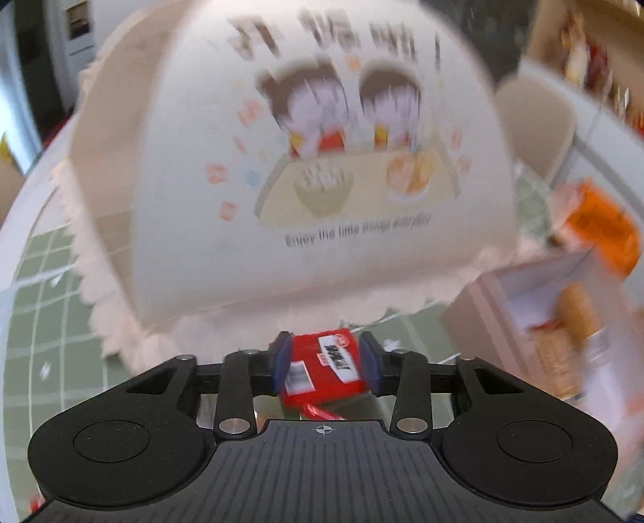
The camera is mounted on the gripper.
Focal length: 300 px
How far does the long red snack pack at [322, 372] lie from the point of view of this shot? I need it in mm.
130 mm or so.

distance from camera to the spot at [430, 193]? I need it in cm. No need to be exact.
Estimated at 20 cm.

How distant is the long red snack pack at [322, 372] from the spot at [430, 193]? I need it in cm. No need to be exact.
About 15 cm.

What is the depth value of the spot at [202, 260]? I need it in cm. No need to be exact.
Looks like 17 cm.

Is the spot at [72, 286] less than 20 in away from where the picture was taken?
Yes.

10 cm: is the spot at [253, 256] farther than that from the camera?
Yes.

